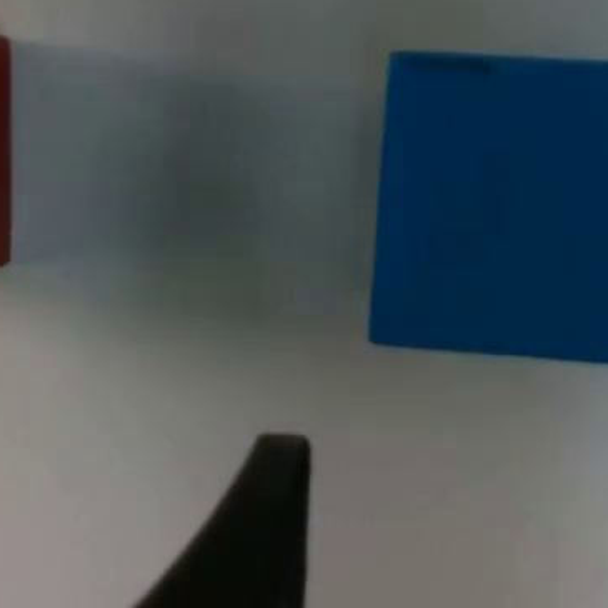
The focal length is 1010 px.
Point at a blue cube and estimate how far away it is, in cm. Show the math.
Position in the image: (535, 205)
Edge pixels: (522, 355), (546, 59)
Span in pixels = √((546 − 522)² + (355 − 59)²) = 297 px
Physical span ≈ 4.8 cm
Depth = focal length × physical span ÷ span in pixels = 1010 × 4.8 ÷ 297 = 16.3 cm
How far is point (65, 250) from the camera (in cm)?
22.7
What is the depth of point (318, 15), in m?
0.216
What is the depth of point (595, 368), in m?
0.217
